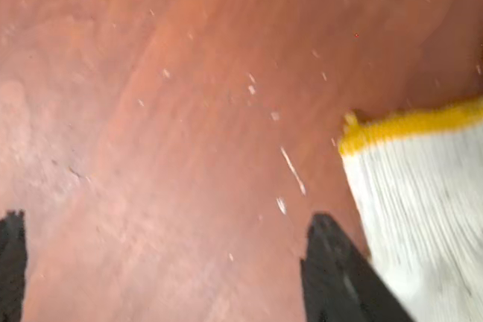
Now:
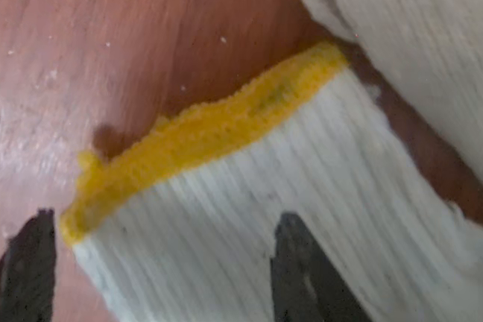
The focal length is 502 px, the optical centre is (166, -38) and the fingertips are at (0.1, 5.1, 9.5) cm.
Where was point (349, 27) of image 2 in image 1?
out of view
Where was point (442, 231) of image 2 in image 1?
out of view
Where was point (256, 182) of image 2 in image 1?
[454, 150]
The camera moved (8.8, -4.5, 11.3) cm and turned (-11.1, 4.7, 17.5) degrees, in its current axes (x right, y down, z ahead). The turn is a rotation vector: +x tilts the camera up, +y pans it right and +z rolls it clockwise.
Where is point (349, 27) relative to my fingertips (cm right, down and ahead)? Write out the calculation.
Match in image 1: out of view, so can't triangulate
Estimated depth ≈ 9.9 cm
Right of the camera = (x - centre x) × depth / focal length = (349 - 166) × 9.9 / 502 = 3.6 cm
Down from the camera = (y - centre y) × depth / focal length = (27 - (-38)) × 9.9 / 502 = 1.3 cm
Offset = (right, down, depth) - fingertips = (3.6, 1.3, 9.9) - (0.1, 5.1, 9.5) = (3.5, -3.8, 0.4) cm
Between the fingers? no
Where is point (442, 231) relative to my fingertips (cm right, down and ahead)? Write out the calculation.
Match in image 1: out of view, so can't triangulate
Estimated depth ≈ 9.7 cm
Right of the camera ≈ 5.3 cm
Down from the camera ≈ 4.9 cm
Offset = (right, down, depth) - fingertips = (5.3, 4.9, 9.7) - (0.1, 5.1, 9.5) = (5.2, -0.2, 0.2) cm
Between the fingers? no
